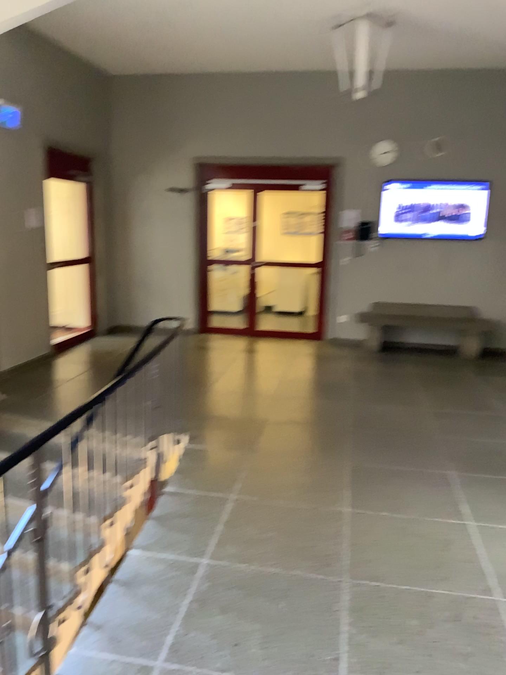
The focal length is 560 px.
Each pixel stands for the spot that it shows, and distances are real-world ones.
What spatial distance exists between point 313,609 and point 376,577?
0.39m

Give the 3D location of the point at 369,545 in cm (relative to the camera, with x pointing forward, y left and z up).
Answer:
(287, -60, -110)

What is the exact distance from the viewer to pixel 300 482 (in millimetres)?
3547

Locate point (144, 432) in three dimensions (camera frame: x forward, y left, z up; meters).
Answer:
(4.44, 0.85, -0.81)

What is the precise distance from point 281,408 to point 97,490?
169 centimetres

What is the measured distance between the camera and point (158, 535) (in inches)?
114

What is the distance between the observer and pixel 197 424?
4.48 metres

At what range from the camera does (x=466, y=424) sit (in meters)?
4.59

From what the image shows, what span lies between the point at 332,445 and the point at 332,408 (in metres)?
0.80

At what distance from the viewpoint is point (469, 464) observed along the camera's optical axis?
386cm

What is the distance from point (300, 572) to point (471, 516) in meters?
1.15

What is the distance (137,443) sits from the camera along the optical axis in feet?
14.2

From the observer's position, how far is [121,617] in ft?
7.60

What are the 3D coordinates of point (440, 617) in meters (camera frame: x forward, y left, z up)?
(2.37, -0.80, -1.21)

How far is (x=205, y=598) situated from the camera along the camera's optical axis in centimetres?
245

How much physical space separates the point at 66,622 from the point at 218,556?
0.89 meters

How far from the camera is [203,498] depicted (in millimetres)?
3314
